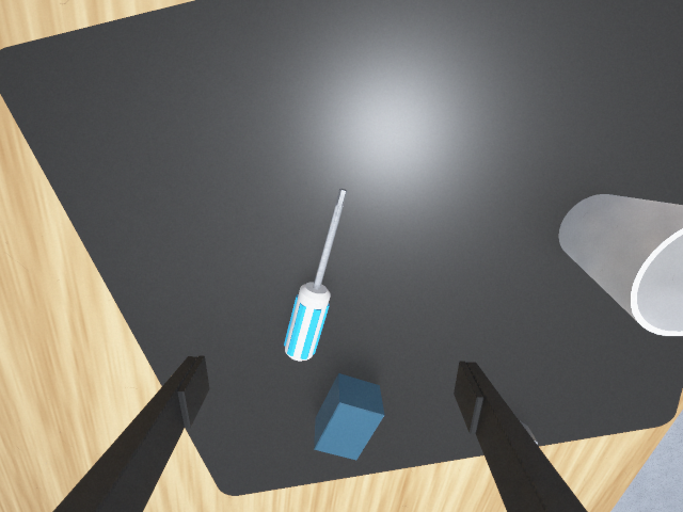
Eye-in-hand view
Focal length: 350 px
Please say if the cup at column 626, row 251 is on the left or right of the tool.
Right
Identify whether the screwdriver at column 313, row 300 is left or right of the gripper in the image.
Left
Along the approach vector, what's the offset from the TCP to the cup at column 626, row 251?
5.0 cm
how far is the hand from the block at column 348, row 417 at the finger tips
13.8 cm
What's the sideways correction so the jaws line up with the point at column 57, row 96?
Left: 15.6 cm
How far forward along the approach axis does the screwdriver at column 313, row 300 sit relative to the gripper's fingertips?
8.8 cm
